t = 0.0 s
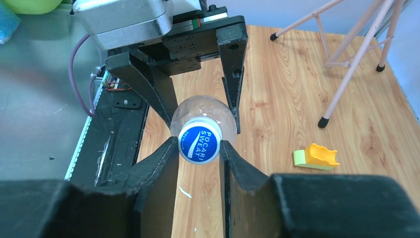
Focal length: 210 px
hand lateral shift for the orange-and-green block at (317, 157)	224 millimeters right.
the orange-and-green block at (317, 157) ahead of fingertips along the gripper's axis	129 millimeters.
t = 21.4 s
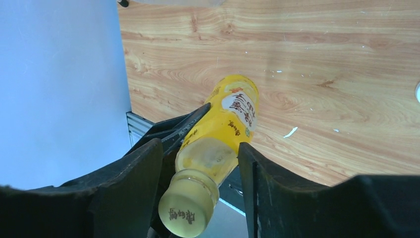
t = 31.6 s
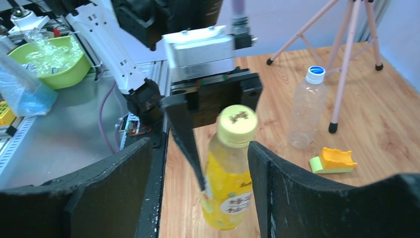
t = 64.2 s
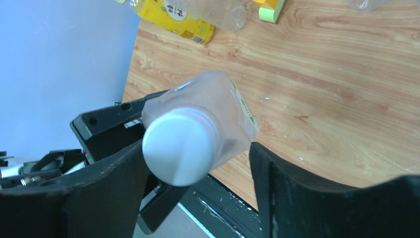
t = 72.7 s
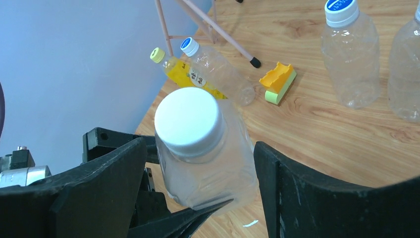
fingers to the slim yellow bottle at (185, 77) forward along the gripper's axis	292 millimeters.
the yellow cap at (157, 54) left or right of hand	Left.
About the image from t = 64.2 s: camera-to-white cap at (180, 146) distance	106 millimeters.
